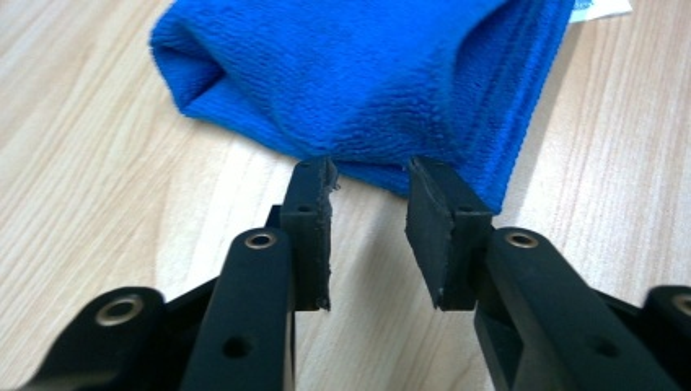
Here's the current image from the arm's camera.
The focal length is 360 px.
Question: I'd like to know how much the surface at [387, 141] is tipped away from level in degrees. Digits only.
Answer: 64

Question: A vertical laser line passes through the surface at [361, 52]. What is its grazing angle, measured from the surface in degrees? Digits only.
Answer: 85

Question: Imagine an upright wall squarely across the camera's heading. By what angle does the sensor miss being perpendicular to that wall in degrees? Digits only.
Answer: 24

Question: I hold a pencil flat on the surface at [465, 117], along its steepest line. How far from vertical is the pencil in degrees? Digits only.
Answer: 51

